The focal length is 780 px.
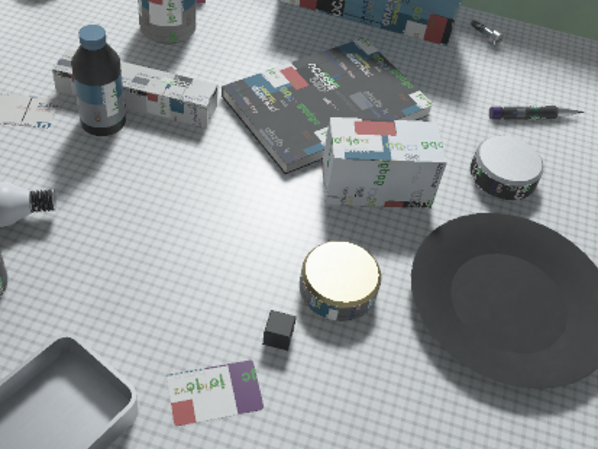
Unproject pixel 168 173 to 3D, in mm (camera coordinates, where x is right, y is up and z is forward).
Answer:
(-156, 62, 929)

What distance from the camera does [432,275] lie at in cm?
85.6

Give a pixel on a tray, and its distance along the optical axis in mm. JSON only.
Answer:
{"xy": [48, 419], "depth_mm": 723}

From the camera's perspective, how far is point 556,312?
2.797 ft

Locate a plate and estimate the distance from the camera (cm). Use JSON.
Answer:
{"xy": [514, 300], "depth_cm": 85.7}

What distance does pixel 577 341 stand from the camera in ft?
2.71

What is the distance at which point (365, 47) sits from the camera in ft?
3.57

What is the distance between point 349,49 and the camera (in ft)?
3.54

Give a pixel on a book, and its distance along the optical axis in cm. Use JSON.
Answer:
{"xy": [320, 93], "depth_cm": 101.7}

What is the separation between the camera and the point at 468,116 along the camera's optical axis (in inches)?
41.12

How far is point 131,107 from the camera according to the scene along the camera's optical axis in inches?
38.80

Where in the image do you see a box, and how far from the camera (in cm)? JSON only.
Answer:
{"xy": [152, 91], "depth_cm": 95.9}

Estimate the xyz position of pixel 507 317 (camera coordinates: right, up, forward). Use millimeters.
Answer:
(224, -100, 841)

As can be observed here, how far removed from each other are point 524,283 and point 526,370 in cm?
11.6

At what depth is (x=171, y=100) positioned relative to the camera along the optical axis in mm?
959
